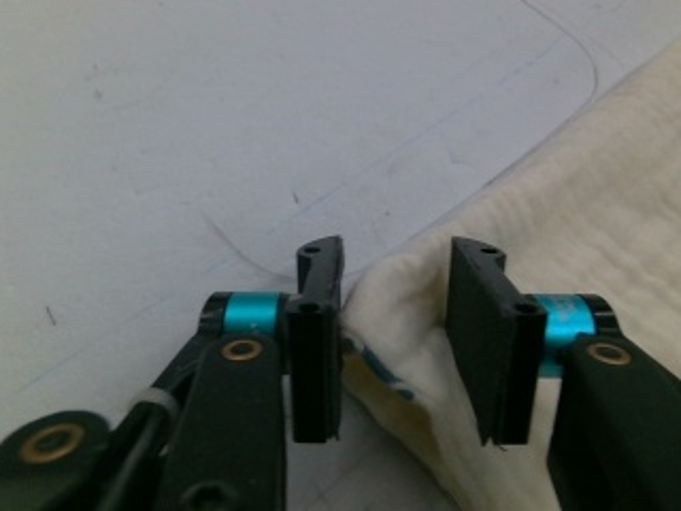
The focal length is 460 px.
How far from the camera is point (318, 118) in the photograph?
14.3 cm

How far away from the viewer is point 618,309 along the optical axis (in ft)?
0.338

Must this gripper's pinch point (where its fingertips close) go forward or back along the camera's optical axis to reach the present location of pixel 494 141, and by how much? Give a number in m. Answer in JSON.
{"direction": "forward", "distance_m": 0.029}

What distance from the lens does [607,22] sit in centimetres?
17.2

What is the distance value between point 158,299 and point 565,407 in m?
0.091

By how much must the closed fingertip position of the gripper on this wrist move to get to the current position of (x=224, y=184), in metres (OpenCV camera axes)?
(-0.045, -0.027, 0.017)

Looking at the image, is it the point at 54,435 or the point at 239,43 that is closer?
the point at 54,435

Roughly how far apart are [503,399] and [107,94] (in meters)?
0.141

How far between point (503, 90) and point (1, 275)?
0.155m

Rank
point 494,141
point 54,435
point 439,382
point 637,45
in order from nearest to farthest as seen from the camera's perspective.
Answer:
point 54,435 → point 439,382 → point 494,141 → point 637,45

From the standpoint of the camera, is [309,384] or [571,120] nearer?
[309,384]

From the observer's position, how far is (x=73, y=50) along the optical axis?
0.152m

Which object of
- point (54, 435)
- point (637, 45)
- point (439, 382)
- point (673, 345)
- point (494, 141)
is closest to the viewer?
point (54, 435)

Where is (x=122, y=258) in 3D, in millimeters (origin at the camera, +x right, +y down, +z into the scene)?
(-55, 1, 118)

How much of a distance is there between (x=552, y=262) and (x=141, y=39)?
0.480ft

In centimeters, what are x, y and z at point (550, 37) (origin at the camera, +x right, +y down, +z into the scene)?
(7.7, -8.0, 16.6)

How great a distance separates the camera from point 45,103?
0.141 m

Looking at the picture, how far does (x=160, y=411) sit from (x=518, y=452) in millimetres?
62

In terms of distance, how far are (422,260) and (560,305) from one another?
30 millimetres

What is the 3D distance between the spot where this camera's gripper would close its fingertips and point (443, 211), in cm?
3.0

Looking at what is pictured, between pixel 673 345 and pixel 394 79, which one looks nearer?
pixel 673 345

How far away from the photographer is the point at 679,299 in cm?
12.0

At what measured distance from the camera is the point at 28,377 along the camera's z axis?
0.341 feet

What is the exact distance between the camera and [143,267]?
117 mm

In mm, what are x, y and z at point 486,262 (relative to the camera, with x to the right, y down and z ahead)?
(27, 1, 86)

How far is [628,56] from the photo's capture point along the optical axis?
0.538 ft

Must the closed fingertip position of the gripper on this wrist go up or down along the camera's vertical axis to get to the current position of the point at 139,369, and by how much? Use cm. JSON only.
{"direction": "down", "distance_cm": 1.8}
